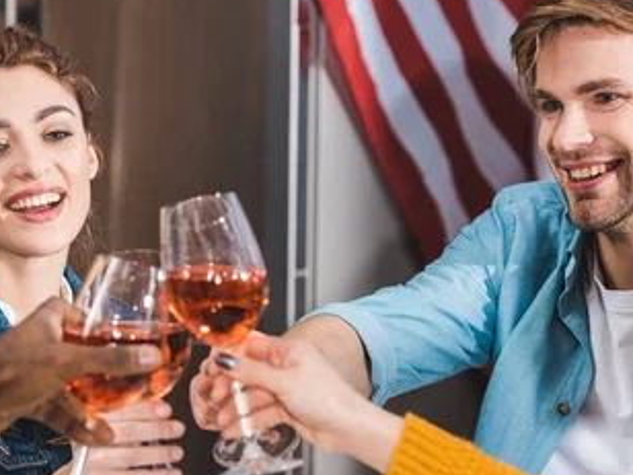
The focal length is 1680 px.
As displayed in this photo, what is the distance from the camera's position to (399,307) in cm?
245

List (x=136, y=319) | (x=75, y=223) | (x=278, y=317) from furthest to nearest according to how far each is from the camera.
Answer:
(x=278, y=317)
(x=75, y=223)
(x=136, y=319)

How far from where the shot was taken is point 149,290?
1.52m

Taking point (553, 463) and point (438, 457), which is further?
point (553, 463)

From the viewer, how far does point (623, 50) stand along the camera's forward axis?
2376 mm

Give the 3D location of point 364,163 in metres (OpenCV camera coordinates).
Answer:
(0.09, -0.14, 3.21)

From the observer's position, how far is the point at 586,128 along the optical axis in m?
2.38

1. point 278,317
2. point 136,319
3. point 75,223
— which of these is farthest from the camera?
point 278,317

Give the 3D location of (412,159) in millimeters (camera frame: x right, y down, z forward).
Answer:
(181, -148, 3186)

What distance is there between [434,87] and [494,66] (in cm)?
14

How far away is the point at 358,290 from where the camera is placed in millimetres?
3213

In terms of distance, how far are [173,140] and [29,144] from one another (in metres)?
1.09

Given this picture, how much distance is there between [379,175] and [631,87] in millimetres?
925

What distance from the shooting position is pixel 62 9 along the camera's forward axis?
335cm

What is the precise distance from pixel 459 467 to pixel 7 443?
72 centimetres

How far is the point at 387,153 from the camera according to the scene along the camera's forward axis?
3.17 metres

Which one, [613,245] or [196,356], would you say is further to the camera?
[196,356]

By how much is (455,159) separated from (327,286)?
1.14 ft

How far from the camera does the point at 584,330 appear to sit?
2.39 metres

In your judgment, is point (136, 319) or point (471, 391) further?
point (471, 391)

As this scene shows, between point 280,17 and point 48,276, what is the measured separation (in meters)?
1.08

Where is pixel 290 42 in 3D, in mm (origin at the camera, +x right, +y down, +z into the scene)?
(-47, -357, 3070)

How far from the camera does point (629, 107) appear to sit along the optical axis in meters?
2.37
